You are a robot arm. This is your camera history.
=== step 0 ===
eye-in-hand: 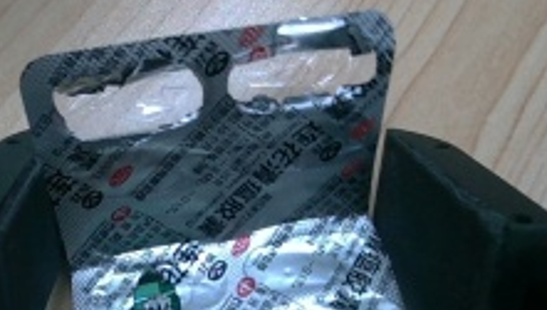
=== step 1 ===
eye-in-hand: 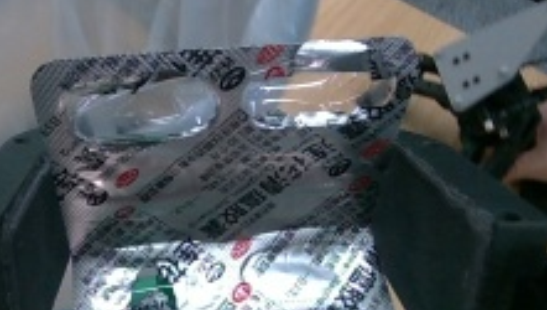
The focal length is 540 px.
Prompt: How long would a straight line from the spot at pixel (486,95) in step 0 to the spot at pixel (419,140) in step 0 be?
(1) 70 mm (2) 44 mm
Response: 2

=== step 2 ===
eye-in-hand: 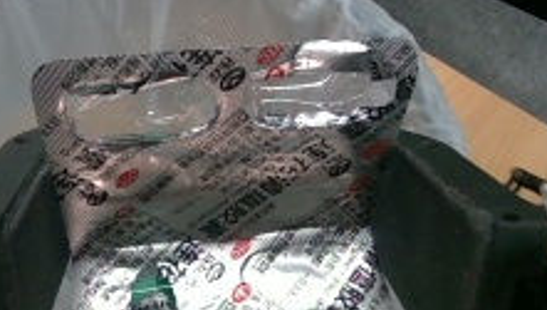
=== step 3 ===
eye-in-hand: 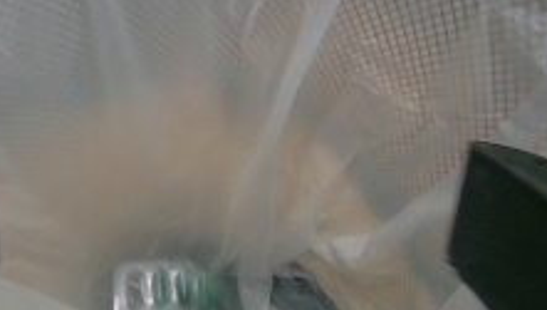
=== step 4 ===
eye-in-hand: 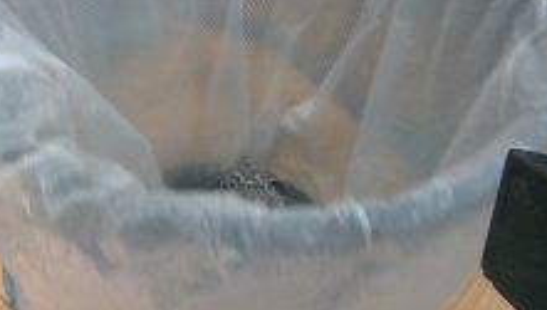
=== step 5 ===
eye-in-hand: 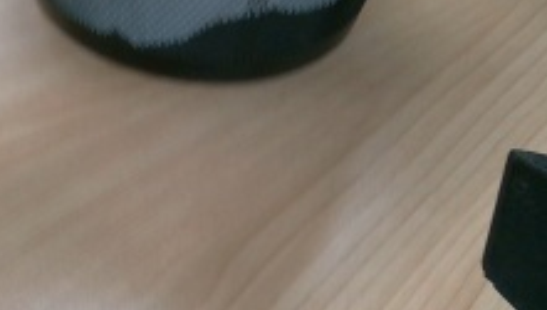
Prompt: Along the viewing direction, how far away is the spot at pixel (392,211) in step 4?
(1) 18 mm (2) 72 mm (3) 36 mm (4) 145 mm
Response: 4

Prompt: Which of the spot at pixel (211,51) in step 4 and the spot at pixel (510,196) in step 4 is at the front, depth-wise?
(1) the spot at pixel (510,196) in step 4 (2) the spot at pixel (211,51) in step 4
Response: 1

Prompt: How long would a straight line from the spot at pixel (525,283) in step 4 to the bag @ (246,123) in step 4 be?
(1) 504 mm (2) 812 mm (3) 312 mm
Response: 3

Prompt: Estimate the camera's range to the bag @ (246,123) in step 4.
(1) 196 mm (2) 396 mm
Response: 2

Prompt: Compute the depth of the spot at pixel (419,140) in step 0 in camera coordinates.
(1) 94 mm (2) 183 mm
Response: 1

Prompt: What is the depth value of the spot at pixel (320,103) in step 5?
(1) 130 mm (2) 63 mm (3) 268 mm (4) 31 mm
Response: 3

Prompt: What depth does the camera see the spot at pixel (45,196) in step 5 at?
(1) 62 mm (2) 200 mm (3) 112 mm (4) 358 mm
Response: 2

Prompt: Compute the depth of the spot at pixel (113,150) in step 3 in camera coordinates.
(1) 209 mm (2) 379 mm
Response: 1

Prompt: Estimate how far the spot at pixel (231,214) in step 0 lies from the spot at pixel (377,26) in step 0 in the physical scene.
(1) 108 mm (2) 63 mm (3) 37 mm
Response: 3

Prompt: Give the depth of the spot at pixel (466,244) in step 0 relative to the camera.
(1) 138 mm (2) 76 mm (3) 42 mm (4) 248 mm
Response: 2

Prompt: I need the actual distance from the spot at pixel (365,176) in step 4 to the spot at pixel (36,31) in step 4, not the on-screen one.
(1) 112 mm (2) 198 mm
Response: 2

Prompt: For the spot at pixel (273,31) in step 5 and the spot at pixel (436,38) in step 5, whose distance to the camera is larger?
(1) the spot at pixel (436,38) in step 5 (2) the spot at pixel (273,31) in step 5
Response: 1

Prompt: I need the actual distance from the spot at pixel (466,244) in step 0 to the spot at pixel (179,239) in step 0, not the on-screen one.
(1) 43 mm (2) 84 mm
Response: 1

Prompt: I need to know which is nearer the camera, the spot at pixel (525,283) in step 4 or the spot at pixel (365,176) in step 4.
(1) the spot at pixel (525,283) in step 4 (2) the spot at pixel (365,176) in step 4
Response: 1

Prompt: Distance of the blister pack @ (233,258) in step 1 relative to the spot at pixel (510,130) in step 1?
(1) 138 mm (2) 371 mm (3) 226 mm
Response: 2

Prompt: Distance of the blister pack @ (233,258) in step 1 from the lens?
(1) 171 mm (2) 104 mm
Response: 2

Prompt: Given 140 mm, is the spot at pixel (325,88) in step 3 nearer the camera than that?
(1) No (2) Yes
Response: 1

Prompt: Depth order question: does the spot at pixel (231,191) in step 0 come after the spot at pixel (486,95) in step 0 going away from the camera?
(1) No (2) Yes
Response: 1

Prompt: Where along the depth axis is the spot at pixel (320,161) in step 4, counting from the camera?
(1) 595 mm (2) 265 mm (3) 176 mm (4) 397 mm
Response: 4

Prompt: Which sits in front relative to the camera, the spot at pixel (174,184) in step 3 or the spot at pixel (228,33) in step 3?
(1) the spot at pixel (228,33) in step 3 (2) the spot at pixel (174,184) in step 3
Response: 1

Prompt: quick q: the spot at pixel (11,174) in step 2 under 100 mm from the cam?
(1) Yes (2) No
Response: 1

